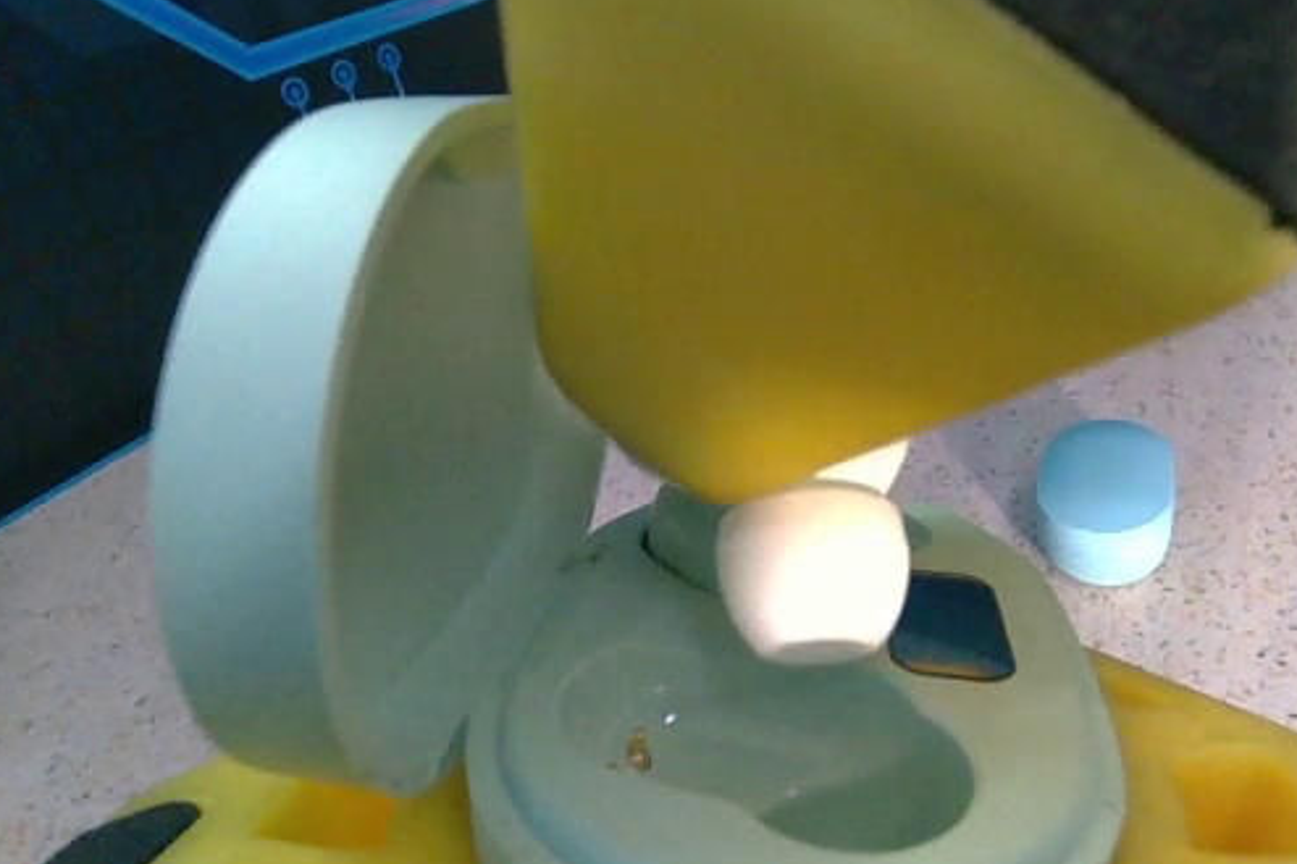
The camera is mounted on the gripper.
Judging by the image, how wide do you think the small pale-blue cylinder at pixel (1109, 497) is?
About 1.6 in

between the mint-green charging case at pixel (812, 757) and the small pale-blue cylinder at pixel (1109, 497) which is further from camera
The small pale-blue cylinder

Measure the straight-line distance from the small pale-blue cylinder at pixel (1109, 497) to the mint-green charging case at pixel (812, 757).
About 10.3 in

